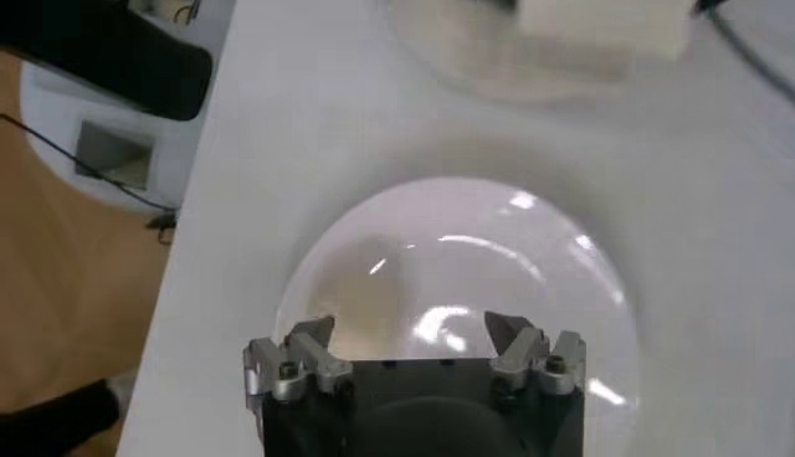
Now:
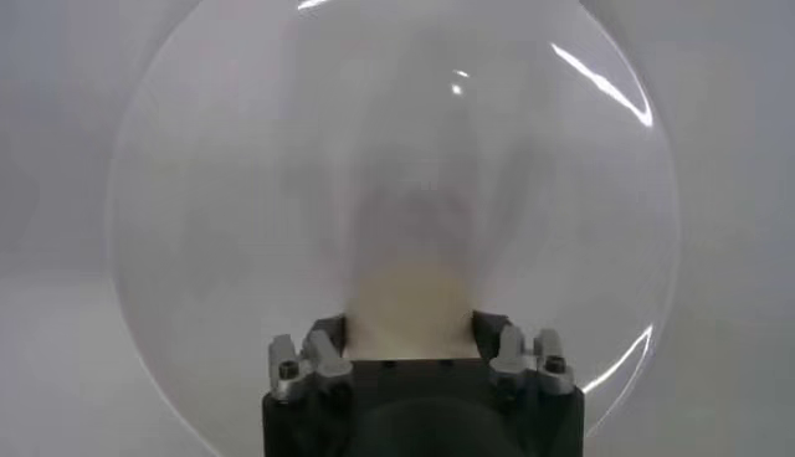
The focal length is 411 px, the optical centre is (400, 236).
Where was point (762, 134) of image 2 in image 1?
[722, 348]
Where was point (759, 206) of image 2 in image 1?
[709, 400]
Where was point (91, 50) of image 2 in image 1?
[273, 213]
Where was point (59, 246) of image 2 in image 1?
[231, 336]
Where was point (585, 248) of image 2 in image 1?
hidden
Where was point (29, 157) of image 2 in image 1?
[224, 276]
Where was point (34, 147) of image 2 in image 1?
[228, 270]
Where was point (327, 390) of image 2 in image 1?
on the gripper
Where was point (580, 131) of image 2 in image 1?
[584, 327]
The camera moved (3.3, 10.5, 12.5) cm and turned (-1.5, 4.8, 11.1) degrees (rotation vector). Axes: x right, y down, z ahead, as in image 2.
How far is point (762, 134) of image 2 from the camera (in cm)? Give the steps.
Same point in image 1: (722, 348)
Lens distortion: small
Without the rotation = (722, 348) rotated by (1.5, -4.8, -11.1) degrees = (682, 274)
Shift in y = 274 - 134 = 140 px
Pixels from centre = 274 - 236 = 38 px
Depth = (focal length · move down - pixels from centre · move ahead) / shift = (411 · 10.5 - 38 · 12.5) / 140 = (4315.5 - 475) / 140 = 3840.5 / 140 = 27.4 cm
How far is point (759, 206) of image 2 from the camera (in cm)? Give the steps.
Same point in image 1: (709, 400)
Lens distortion: small
Without the rotation = (709, 400) rotated by (1.5, -4.8, -11.1) degrees = (679, 324)
Shift in y = 324 - 206 = 118 px
Pixels from centre = 324 - 236 = 88 px
Depth = (focal length · move down - pixels from centre · move ahead) / shift = (411 · 10.5 - 88 · 12.5) / 118 = (4315.5 - 1100) / 118 = 3215.5 / 118 = 27.2 cm
